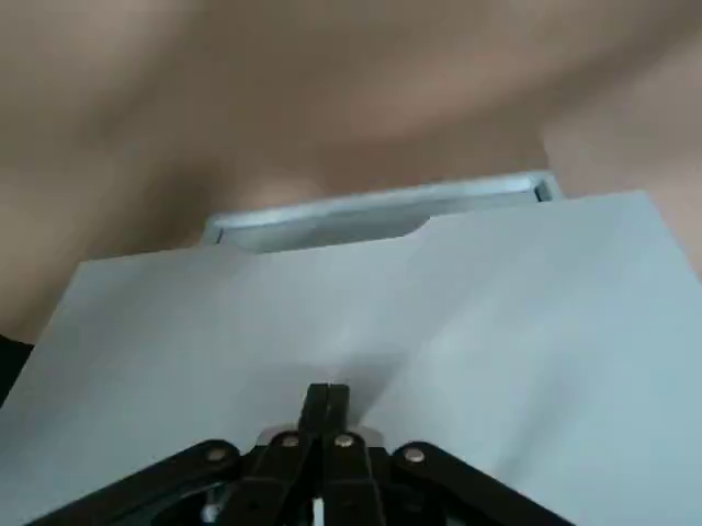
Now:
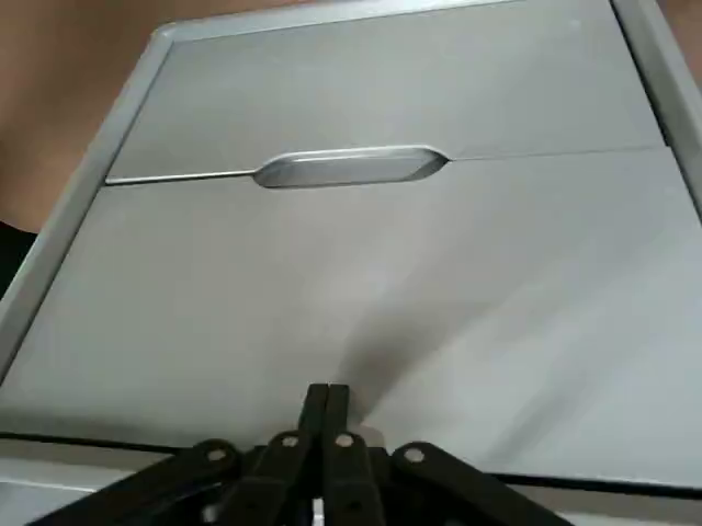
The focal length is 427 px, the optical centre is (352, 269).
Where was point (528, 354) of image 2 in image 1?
hidden
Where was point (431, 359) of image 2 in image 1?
hidden
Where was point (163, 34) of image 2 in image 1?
[214, 223]
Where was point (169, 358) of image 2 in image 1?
hidden
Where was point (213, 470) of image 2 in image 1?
on the gripper
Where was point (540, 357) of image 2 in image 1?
hidden
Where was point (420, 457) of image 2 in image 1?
on the gripper
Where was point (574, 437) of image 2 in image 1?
out of view
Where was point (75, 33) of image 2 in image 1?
[143, 223]
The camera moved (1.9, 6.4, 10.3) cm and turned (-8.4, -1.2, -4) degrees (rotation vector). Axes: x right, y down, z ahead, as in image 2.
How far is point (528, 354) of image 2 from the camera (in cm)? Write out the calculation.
Match in image 1: hidden, so can't triangulate
Depth by eye: about 15.8 cm
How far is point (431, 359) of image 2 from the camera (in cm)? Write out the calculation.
Match in image 1: hidden, so can't triangulate
Depth by eye: about 16.3 cm
